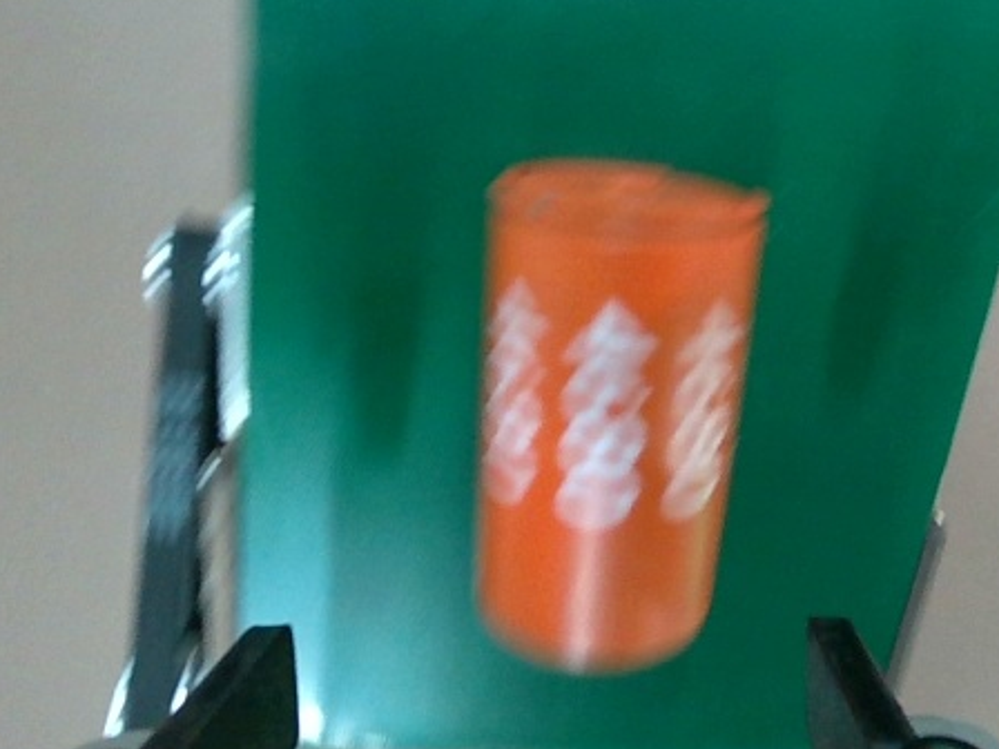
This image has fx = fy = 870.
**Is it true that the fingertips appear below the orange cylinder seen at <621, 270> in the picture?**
Yes.

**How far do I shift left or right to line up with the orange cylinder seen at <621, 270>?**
Right: 0.5 in.

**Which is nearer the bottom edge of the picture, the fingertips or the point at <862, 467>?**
The fingertips.

